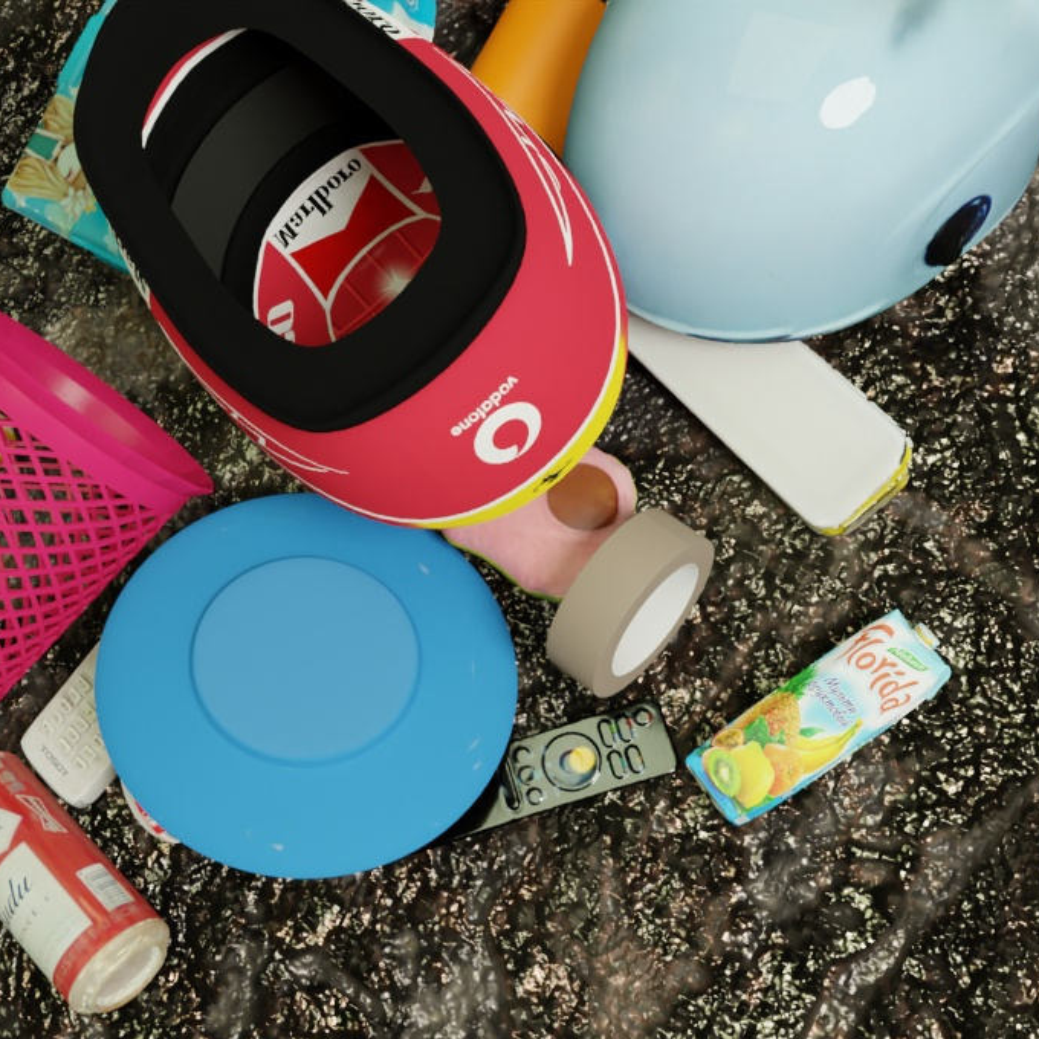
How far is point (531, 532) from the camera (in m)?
0.722
